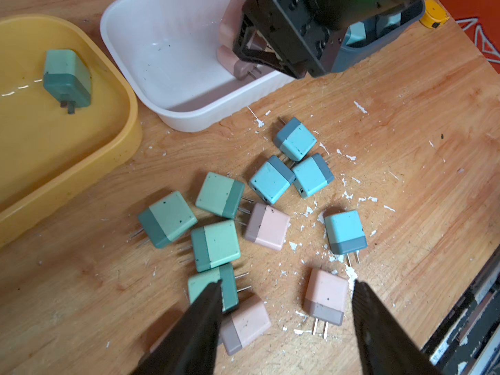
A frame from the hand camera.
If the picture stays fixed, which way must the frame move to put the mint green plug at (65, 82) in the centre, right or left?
Left
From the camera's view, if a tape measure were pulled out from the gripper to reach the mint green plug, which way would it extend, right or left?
Left
